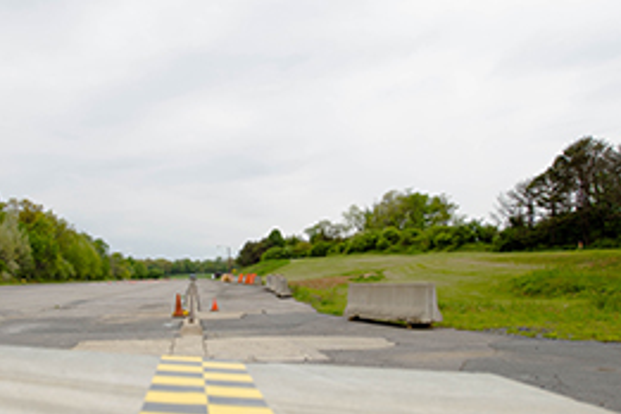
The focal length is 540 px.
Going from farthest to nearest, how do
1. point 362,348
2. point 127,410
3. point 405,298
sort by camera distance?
point 405,298 → point 362,348 → point 127,410

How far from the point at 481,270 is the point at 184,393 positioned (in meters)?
27.1

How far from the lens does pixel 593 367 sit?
668 centimetres

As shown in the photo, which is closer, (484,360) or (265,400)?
(265,400)

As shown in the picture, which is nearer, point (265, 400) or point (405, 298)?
point (265, 400)

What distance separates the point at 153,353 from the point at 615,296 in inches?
521

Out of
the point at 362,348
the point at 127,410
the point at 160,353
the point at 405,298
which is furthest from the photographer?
the point at 405,298

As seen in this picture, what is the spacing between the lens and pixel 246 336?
8.69m

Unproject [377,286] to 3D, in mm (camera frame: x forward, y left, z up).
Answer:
(11757, -1315, -1811)

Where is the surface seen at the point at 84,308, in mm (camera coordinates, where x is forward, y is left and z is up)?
(14979, 6717, -3052)

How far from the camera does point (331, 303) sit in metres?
16.2

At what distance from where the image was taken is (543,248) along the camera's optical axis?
2141 inches

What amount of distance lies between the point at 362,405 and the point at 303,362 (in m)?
2.14

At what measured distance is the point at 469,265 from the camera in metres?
33.2

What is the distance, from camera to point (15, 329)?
28.6 ft

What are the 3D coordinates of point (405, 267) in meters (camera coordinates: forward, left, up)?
(32.35, -5.21, -3.84)

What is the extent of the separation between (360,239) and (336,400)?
60017 mm

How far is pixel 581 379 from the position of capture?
593 cm

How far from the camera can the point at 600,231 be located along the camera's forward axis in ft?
179

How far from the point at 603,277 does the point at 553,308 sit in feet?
19.7

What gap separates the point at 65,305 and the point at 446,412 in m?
14.8

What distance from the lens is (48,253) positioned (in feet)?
227
